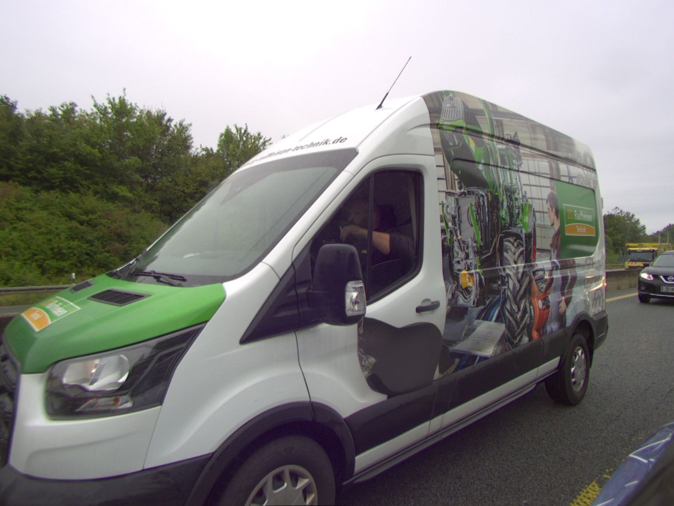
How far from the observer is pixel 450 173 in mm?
2836

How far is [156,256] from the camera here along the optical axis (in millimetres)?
2933

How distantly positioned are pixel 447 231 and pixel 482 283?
1.57 feet

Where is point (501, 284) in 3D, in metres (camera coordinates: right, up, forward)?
(1.20, -0.22, 3.15)

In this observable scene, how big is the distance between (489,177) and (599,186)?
8.33 feet

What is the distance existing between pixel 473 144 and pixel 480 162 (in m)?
0.15

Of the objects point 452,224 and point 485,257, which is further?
point 485,257

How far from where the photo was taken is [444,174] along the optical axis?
9.12ft

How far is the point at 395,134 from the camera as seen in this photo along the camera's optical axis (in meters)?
2.51

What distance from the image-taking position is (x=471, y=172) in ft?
9.82

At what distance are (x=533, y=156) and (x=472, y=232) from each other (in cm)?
126

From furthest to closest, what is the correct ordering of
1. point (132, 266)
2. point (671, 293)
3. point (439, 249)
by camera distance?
point (671, 293) → point (132, 266) → point (439, 249)

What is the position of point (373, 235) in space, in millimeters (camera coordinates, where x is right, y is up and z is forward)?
(221, 100, 2563)

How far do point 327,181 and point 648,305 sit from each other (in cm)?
1424

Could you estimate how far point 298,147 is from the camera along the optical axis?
2926 millimetres

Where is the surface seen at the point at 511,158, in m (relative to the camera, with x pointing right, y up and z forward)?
(1.37, 0.72, 3.41)

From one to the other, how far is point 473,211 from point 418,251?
0.66 m

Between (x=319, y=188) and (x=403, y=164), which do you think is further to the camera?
(x=403, y=164)

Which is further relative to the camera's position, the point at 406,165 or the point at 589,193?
the point at 589,193

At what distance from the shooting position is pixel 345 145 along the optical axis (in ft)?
8.46

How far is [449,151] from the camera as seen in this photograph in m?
2.82

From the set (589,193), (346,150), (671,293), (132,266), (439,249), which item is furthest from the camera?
(671,293)

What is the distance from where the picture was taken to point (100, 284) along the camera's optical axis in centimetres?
243
